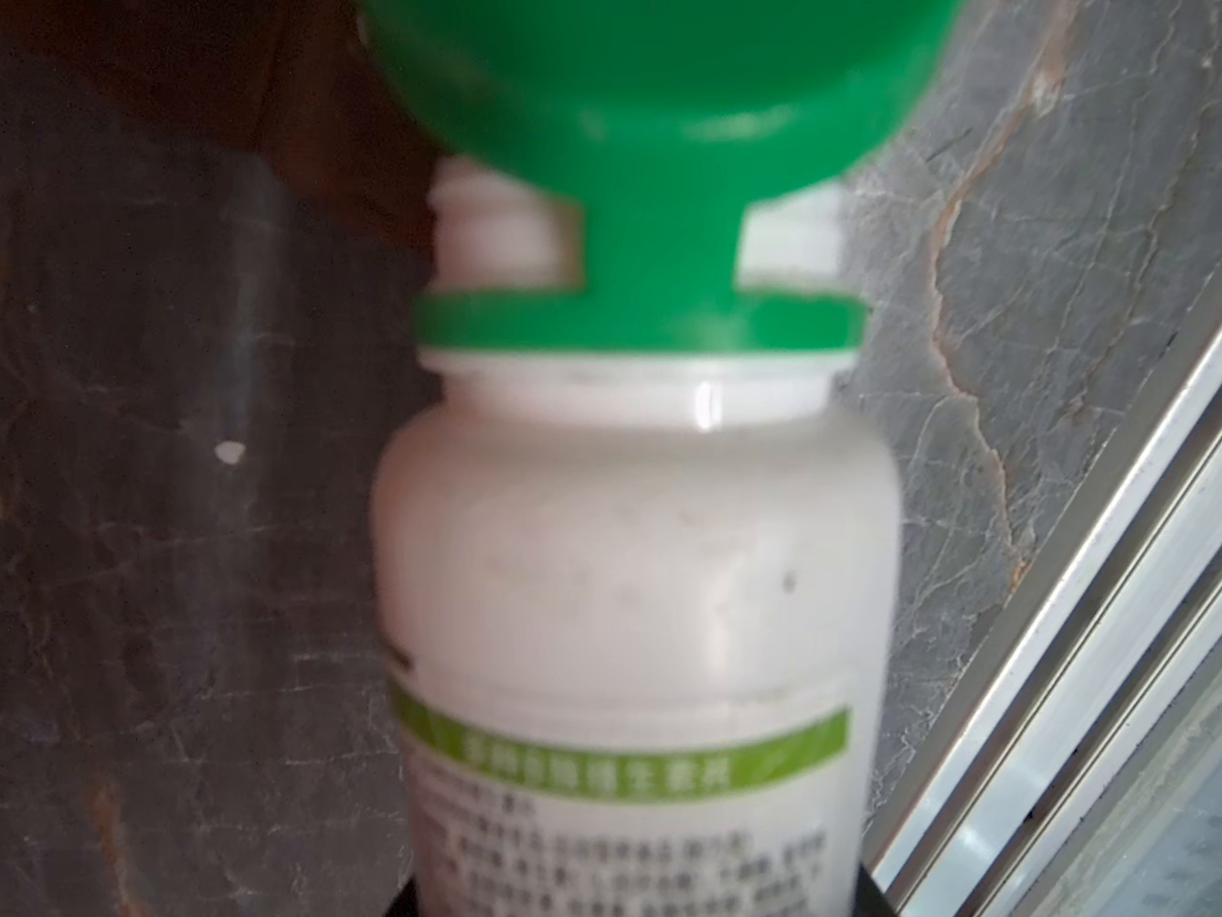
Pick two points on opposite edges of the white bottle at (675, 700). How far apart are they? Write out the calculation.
Actual size ≈ 4.2 cm
Edge pixels: (394, 700), (879, 700)
Size in the image = 879 − 394 = 485 px
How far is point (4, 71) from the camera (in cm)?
8.9
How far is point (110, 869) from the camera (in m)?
0.143
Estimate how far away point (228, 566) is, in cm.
12.1
